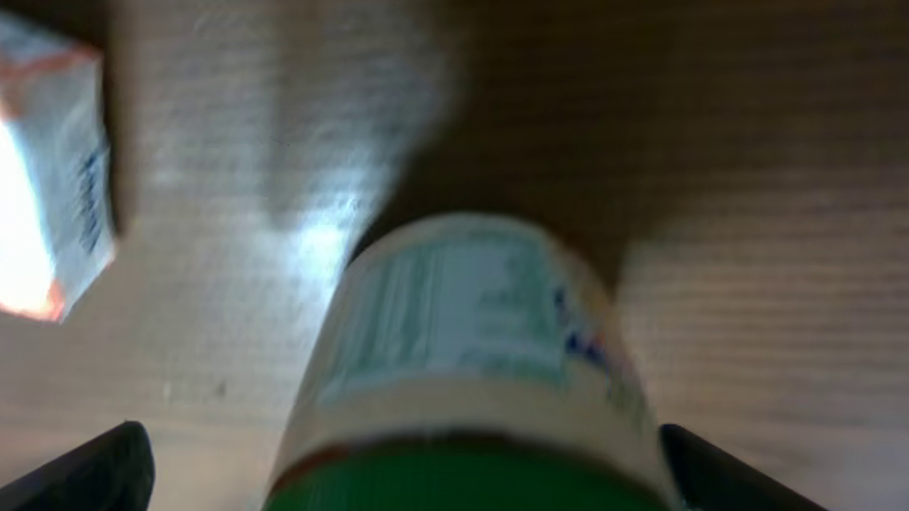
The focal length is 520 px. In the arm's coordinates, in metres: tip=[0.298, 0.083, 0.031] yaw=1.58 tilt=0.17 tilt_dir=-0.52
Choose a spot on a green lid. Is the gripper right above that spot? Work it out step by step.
Green lid: at (411, 510)
Spot straight below the gripper: (411, 319)
Gap right in the picture ≈ 0.005 m
Gap up in the picture ≈ 0.028 m (measured in the arm's xy plane; from this camera angle, the point appears below the landing spot)
Picture right, in the arm's axes = (cos(yaw), sin(yaw)) = (cos(1.58), sin(1.58)) = (-0.009, 1.000)
Picture up, in the arm's axes = (-sin(yaw), cos(yaw)) = (-1.000, -0.009)
Move = gap right · picture right + gap up · picture up = 0.005 · (-0.009, 1.000) + 0.028 · (-1.000, -0.009) = (-0.028, 0.005) m
Target = tip + move = (0.298, 0.083) + (-0.028, 0.005) = (0.270, 0.088) m
Length of the move = √((-0.028)² + 0.005²) = 0.028 m
Lined up (within 0.02 m)? 0.028 ≥ 0.02, so no
